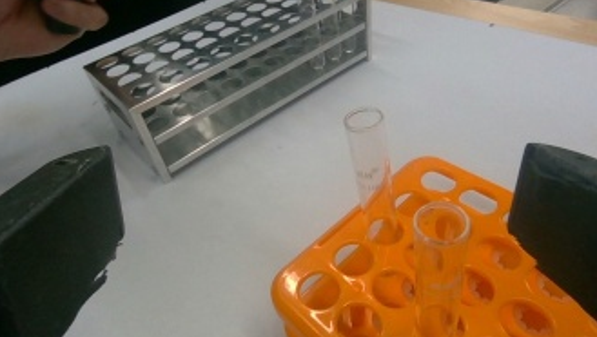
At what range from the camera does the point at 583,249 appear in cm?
7.2

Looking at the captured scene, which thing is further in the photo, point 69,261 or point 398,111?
point 398,111

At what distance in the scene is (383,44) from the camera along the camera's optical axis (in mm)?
430

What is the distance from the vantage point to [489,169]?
0.910 ft

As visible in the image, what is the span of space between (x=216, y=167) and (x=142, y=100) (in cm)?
8.0

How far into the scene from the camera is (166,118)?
11.70 inches

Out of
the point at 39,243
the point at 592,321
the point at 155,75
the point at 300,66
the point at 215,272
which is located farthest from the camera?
the point at 300,66

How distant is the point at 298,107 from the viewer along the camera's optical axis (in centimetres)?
36.3

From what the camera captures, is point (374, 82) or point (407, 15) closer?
point (374, 82)

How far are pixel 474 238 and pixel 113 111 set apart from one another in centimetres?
28.1

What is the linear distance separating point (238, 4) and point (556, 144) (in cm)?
29.4

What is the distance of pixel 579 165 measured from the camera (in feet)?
0.241

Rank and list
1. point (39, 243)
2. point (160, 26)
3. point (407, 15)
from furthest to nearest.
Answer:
point (160, 26) > point (407, 15) > point (39, 243)

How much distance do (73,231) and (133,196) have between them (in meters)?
0.252

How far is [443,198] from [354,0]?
9.02 inches

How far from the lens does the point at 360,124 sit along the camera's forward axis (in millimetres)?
157

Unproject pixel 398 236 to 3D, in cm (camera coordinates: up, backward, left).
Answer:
(-3.2, -19.0, -4.7)

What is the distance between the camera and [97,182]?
0.077 meters

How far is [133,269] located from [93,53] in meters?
0.386

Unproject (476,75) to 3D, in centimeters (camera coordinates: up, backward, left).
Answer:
(8.6, -36.5, -16.3)

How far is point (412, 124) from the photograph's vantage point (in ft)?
1.065

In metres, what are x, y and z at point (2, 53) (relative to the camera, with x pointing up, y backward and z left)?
(0.075, -0.248, 0.193)

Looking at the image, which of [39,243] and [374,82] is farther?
[374,82]
